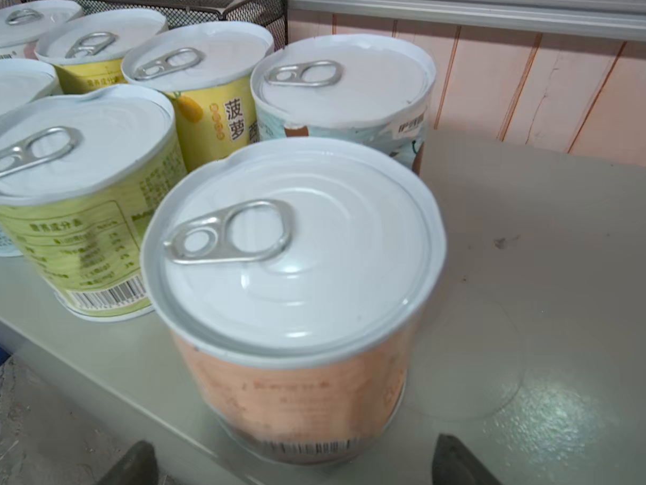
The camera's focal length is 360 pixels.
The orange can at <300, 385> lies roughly 0.033 m from the fingertips.
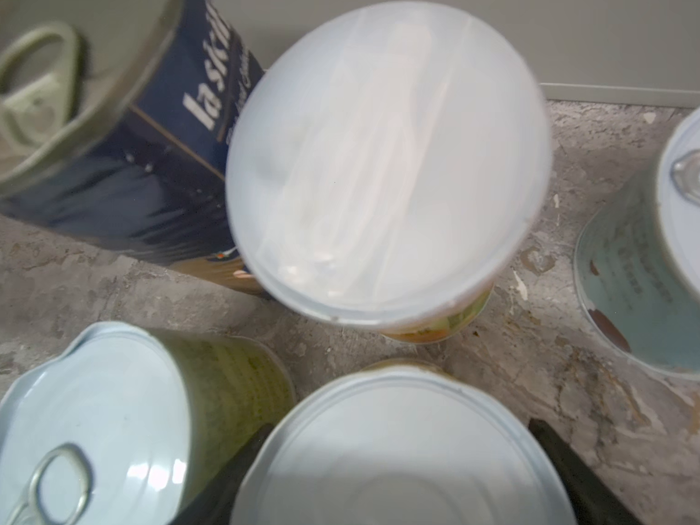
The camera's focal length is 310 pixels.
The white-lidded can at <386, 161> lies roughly 0.077 m from the fingertips.
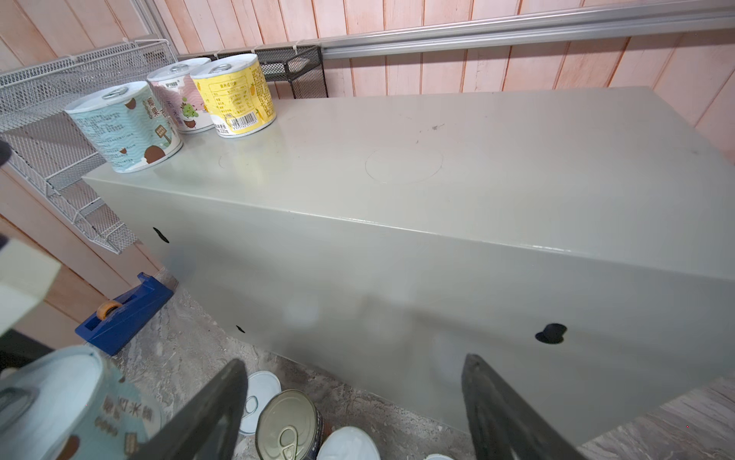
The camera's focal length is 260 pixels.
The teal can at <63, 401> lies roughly 0.159 m from the fingertips.
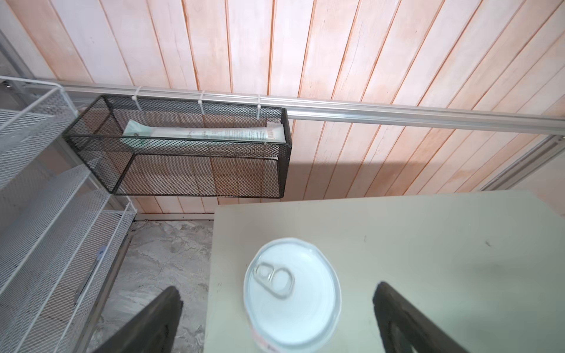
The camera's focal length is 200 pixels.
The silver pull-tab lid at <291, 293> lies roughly 0.065 m from the fingertips.
